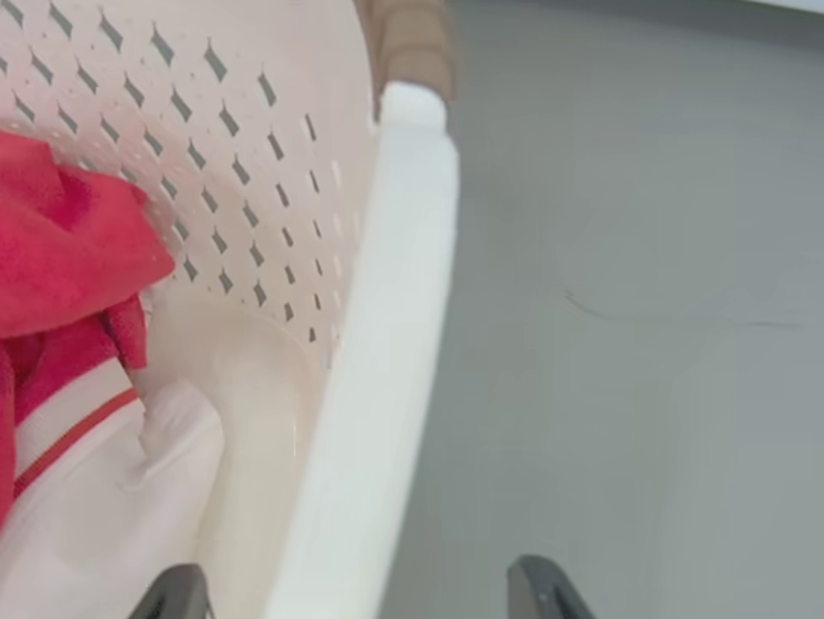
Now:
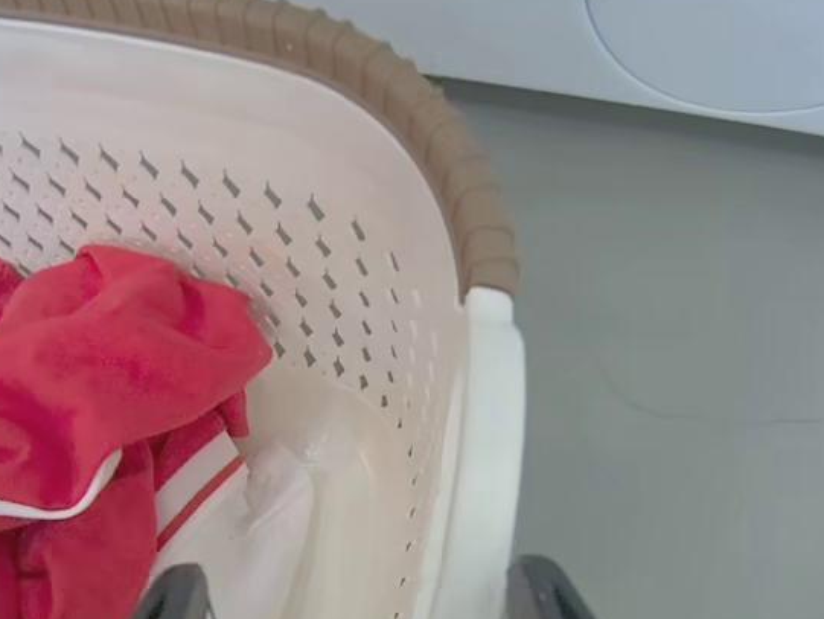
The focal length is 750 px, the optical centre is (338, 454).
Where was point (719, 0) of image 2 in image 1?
out of view
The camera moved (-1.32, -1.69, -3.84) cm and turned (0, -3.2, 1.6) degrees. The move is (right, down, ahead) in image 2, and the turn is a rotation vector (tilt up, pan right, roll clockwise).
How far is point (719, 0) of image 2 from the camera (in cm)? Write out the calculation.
Same point in image 1: out of view, so can't triangulate
Estimated depth ≈ 20.2 cm
